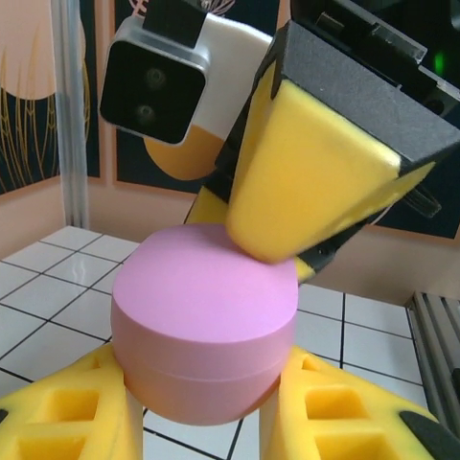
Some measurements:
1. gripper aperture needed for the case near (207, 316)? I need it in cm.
around 3.6 cm
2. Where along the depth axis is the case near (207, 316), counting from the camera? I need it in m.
around 0.069 m
